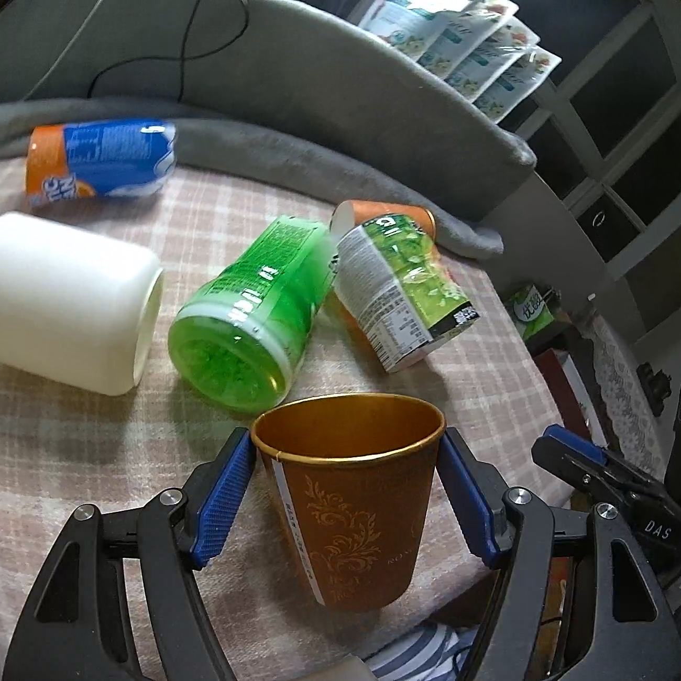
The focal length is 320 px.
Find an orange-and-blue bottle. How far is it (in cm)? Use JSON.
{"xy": [100, 160], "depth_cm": 14.9}
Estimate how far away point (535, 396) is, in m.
0.360
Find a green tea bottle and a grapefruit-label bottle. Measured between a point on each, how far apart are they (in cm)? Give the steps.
Green tea bottle: at (252, 320), depth ~ 12.7 cm
Grapefruit-label bottle: at (399, 288), depth ~ 20.3 cm
Offset across the image ~ 7.7 cm
Depth offset = 20.3 - 12.7 = 7.6 cm
Distance = sqrt(offset across the image**2 + depth offset**2) = sqrt(7.7**2 + 7.6**2) = 10.8 cm
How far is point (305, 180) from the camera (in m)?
0.318
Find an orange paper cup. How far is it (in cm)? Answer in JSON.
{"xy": [352, 503], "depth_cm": 8.7}
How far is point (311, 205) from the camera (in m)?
0.330
